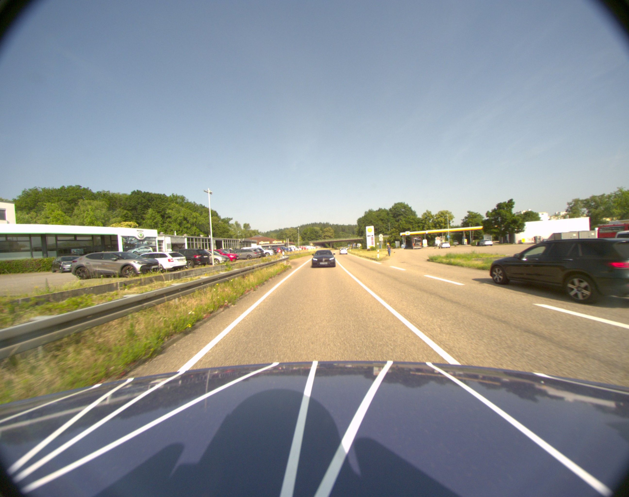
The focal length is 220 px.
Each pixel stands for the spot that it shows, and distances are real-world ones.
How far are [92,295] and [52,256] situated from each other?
25687mm

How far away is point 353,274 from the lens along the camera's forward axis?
13748 mm

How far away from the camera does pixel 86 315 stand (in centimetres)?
354

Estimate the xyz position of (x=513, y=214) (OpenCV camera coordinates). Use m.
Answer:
(41.77, -7.74, 46.74)

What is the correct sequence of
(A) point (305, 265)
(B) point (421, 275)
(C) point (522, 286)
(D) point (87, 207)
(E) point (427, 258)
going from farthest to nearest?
(D) point (87, 207) > (E) point (427, 258) > (A) point (305, 265) > (B) point (421, 275) > (C) point (522, 286)

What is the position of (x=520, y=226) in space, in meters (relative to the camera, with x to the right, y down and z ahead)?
(41.71, -4.97, 44.91)

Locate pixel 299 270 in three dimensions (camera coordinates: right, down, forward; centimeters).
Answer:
(-123, 149, 1679)

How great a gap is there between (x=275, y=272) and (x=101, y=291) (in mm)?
7413

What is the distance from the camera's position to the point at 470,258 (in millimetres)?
17441

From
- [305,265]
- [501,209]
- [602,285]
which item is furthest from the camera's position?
[501,209]

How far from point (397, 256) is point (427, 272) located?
17.5 m

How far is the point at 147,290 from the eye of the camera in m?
10.5

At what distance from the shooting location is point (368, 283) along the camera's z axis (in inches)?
405

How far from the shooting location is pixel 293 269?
1751cm

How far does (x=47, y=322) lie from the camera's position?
308 cm

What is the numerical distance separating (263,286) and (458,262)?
1438 centimetres

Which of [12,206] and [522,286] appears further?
[12,206]

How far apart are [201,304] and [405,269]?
14.3m

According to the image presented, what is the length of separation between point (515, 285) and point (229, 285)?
970 cm

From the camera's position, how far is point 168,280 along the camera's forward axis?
12539 mm

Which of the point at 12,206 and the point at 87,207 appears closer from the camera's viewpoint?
the point at 12,206

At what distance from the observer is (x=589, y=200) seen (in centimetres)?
7700

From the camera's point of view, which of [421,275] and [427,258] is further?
[427,258]
